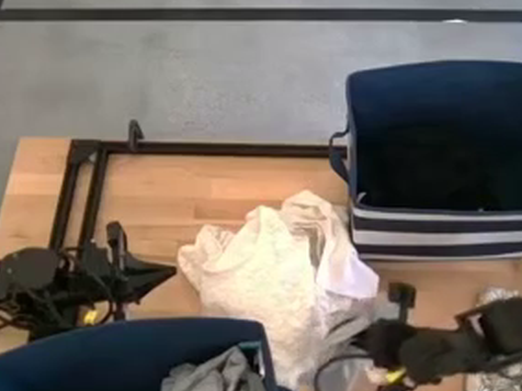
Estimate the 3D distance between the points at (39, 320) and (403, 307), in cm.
56.0
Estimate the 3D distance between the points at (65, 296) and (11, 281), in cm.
8.8
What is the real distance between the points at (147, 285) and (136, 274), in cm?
3.0
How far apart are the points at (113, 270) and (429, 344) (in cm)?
48.3
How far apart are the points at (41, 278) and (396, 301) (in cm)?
48.6
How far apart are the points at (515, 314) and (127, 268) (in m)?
0.540
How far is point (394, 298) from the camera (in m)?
0.837
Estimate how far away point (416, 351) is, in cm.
71.9
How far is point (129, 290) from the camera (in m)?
0.847
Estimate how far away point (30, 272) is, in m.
0.779
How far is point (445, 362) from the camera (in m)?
0.696
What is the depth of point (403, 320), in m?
0.849
